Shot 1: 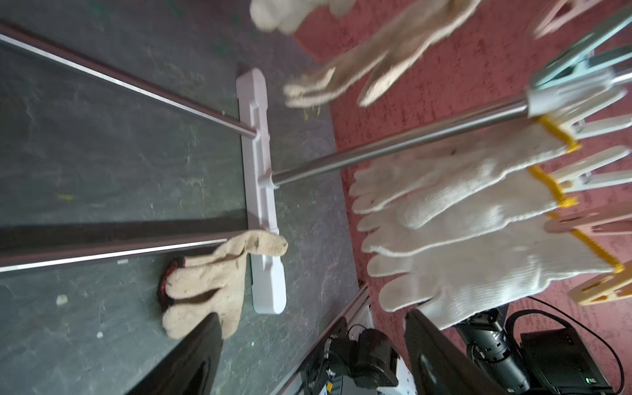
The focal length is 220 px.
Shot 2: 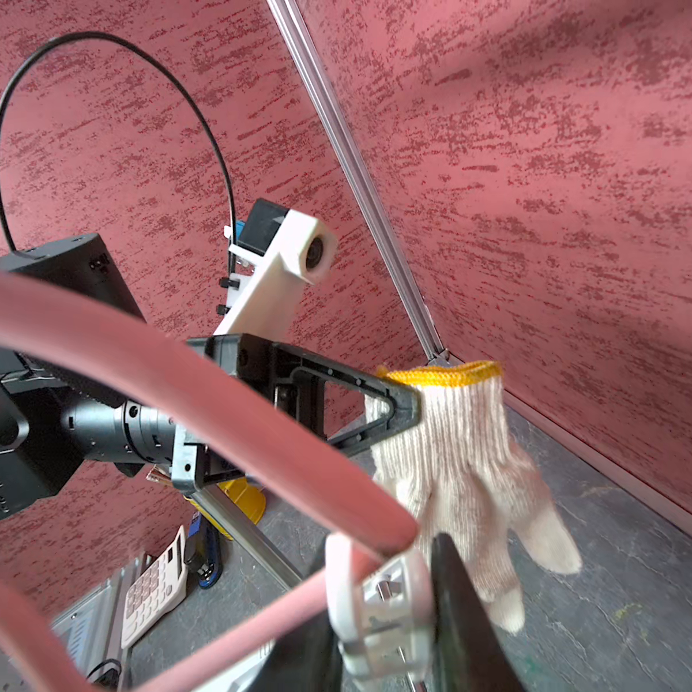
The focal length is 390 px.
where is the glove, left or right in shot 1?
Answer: left
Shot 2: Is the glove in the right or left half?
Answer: right
